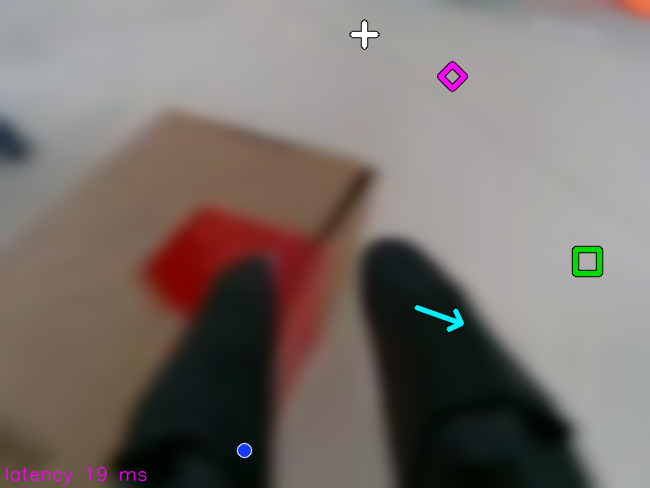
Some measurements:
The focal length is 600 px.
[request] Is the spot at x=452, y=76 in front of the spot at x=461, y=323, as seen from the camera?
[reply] no
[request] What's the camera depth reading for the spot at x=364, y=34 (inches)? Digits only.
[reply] 17.5
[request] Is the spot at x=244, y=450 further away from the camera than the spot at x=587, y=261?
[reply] no
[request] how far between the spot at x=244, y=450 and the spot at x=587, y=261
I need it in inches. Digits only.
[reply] 9.6
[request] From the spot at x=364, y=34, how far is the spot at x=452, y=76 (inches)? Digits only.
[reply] 3.3
